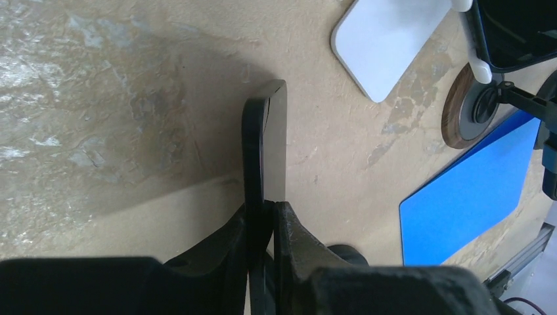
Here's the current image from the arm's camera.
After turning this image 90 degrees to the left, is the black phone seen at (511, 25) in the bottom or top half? top
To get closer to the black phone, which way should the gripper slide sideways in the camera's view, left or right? right
